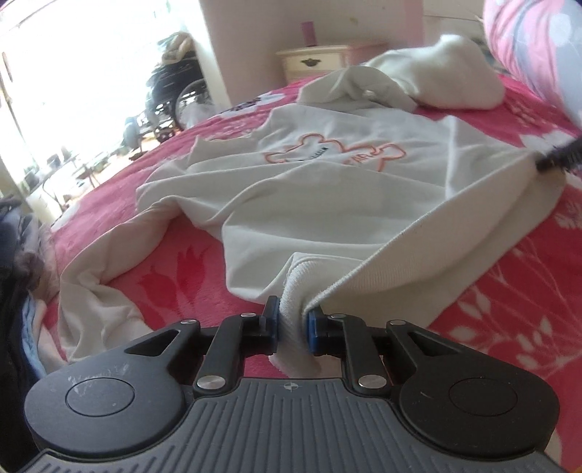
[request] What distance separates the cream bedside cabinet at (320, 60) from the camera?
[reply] Looks like 125.2 cm.
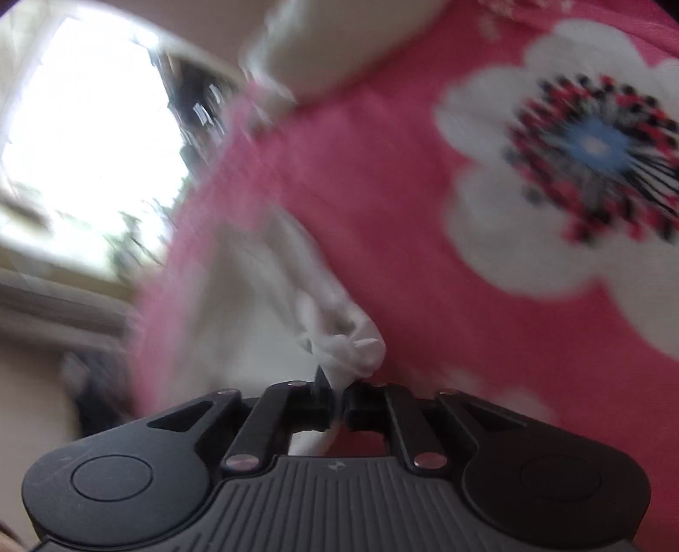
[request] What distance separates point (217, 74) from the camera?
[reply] Looks like 156.4 cm.
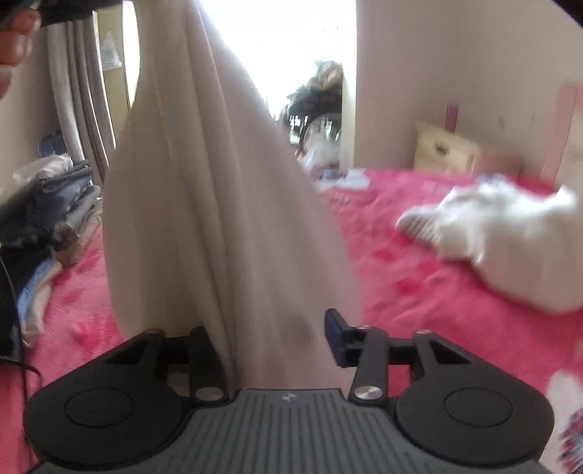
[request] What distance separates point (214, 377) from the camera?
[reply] Looks like 6.4 cm.
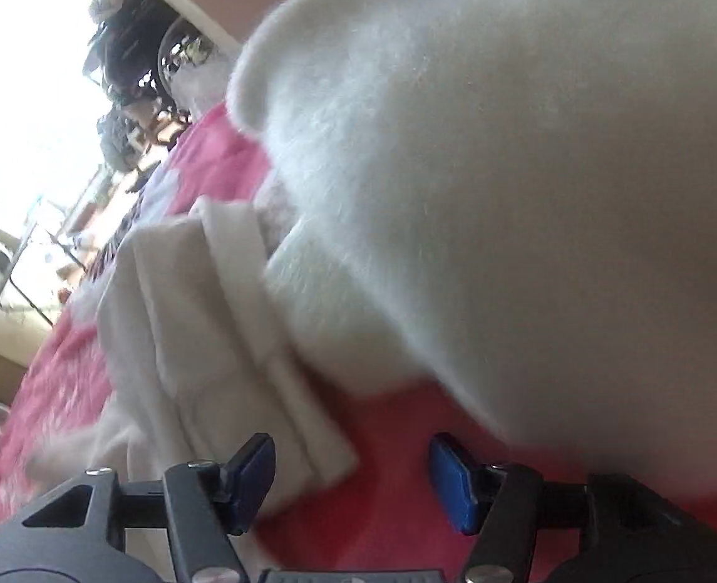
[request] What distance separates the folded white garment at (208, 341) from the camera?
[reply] Looks like 20.0 cm.
